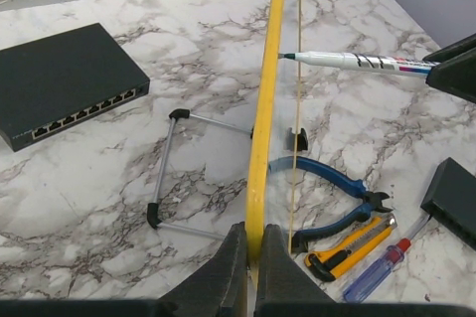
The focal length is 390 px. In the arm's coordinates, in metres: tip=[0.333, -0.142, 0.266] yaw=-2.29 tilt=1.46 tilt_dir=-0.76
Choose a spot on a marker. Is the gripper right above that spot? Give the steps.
Marker: pixel (382, 65)
Spot straight below the gripper: (257, 233)
Error right in the image ≈ 0.073 m
Error up in the image ≈ 0.121 m
Image right, in the arm's axes = (cos(yaw), sin(yaw)) = (cos(-2.29), sin(-2.29)) = (-0.659, -0.752)
Image up, in the arm's axes = (-sin(yaw), cos(yaw)) = (0.752, -0.659)
Move = error right × image right + error up × image up = 0.073 × (-0.659, -0.752) + 0.121 × (0.752, -0.659) = (0.043, -0.135) m
Goal = tip + move = (0.333, -0.142) + (0.043, -0.135) = (0.376, -0.277) m
Length of the move = √(0.043² + (-0.135)²) = 0.142 m
Lined up (within 0.02 m)? 0.142 ≥ 0.02, so no
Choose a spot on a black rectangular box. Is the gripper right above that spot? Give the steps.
Black rectangular box: pixel (37, 87)
Spot straight below the gripper: (257, 233)
Error right in the image ≈ -0.176 m
Error up in the image ≈ 0.234 m
Image right, in the arm's axes = (cos(yaw), sin(yaw)) = (cos(-2.29), sin(-2.29)) = (-0.659, -0.752)
Image up, in the arm's axes = (-sin(yaw), cos(yaw)) = (0.752, -0.659)
Move = error right × image right + error up × image up = -0.176 × (-0.659, -0.752) + 0.234 × (0.752, -0.659) = (0.292, -0.022) m
Goal = tip + move = (0.333, -0.142) + (0.292, -0.022) = (0.625, -0.164) m
Length of the move = √(0.292² + (-0.022)²) = 0.293 m
Lined up (within 0.02 m)? 0.293 ≥ 0.02, so no
